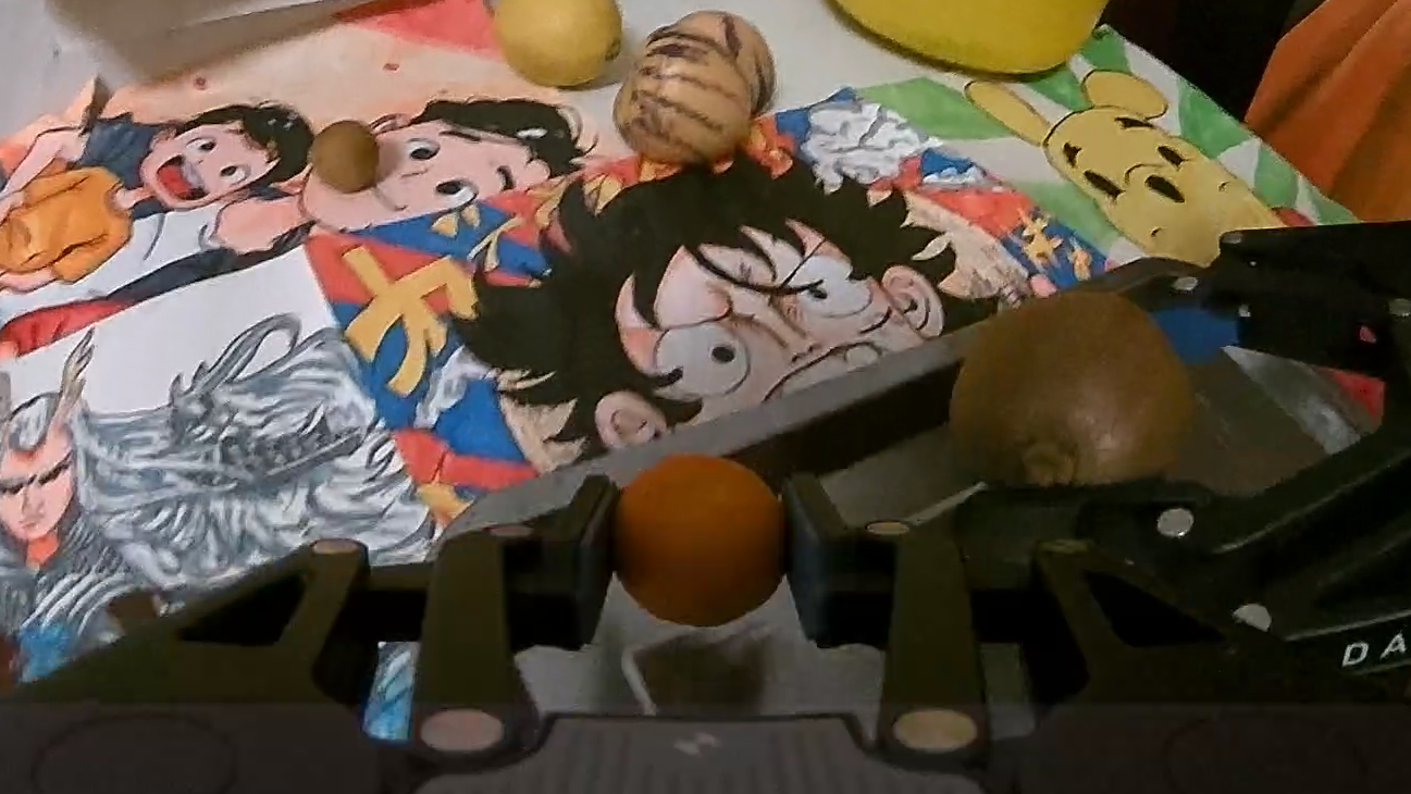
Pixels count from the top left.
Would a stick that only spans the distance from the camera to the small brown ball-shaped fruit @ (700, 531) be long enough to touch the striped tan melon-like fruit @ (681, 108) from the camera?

no

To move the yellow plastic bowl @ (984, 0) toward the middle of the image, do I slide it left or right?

left

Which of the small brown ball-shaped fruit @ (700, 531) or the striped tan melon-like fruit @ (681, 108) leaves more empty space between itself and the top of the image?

the small brown ball-shaped fruit

